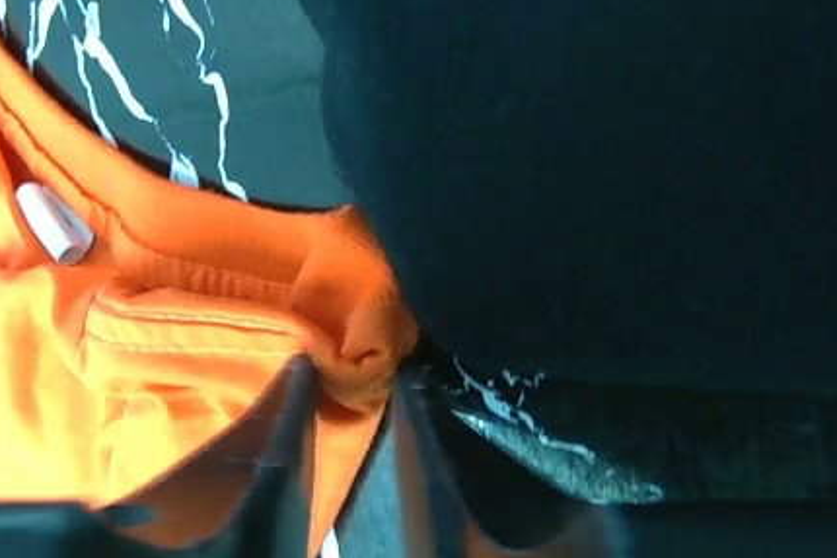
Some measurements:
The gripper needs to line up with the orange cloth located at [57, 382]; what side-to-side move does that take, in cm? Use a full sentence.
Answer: The left-right offset of the orange cloth located at [57, 382] with respect to the end effector is 8.7 cm to the left.
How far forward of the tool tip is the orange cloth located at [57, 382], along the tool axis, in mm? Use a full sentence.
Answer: Along the gripper's pointing direction, the orange cloth located at [57, 382] lies ahead of the fingertips by 37 mm.
